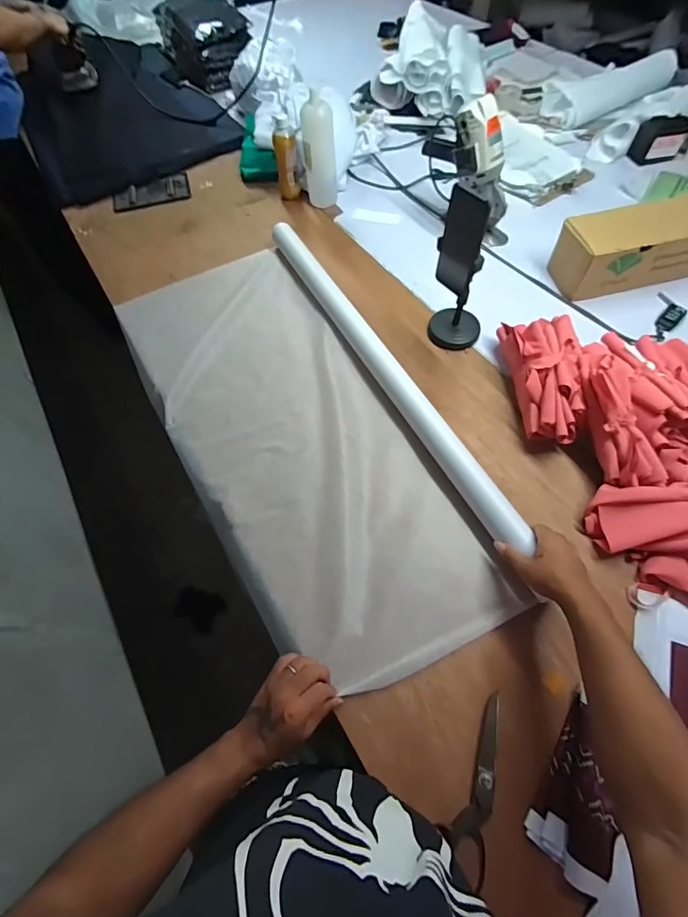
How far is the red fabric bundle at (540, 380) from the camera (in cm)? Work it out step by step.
Edge pixels: (539, 318), (559, 444)
Physical size ~ 23.7 cm
Size in the image = sqrt((559 - 539)**2 + (444 - 318)**2) = 128 px
Focal length ~ 390 px
Distance = focal length * physical size / size in the image = 390 * 23.7 / 128 = 72.2 cm
